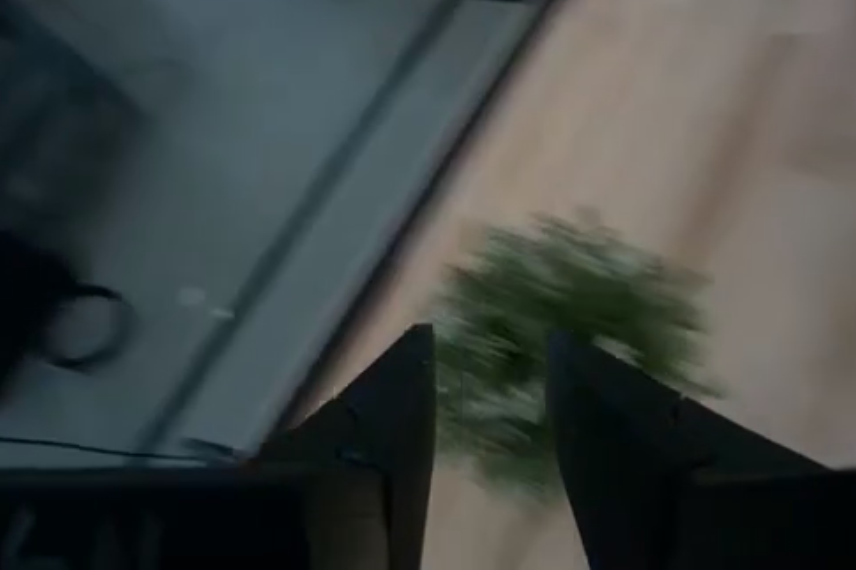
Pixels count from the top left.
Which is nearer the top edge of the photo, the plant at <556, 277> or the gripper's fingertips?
the plant at <556, 277>
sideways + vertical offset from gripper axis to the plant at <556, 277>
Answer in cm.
right by 5, down by 6
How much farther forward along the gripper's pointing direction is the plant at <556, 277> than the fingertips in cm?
19
